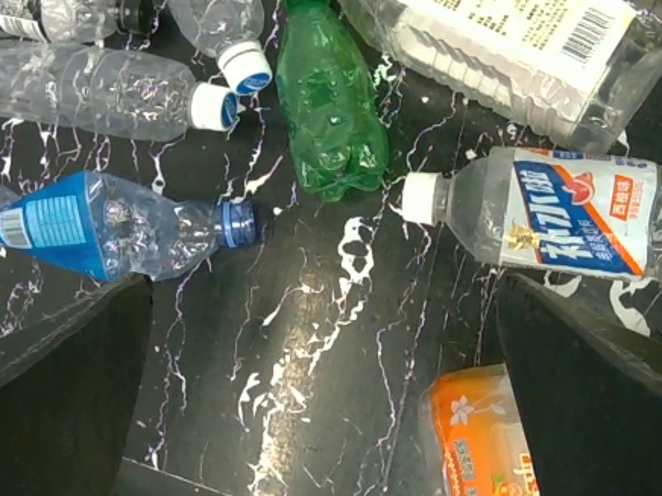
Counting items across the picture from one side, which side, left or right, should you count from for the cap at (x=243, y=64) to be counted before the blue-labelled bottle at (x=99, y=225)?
Right.

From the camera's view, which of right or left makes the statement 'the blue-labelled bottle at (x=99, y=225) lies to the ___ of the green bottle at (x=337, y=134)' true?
Left.

